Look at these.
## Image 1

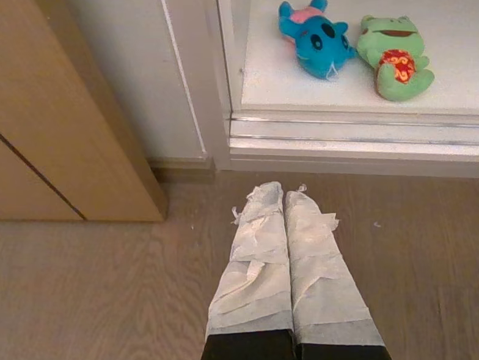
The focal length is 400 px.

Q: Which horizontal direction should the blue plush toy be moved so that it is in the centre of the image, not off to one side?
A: Left
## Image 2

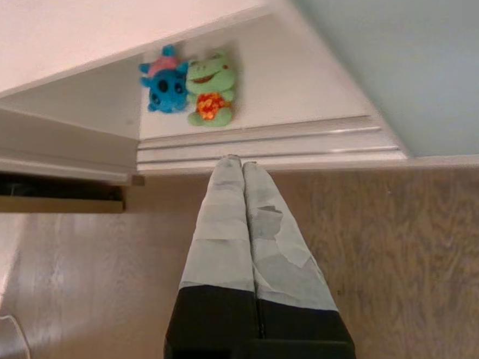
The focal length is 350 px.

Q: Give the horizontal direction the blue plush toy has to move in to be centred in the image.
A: Right
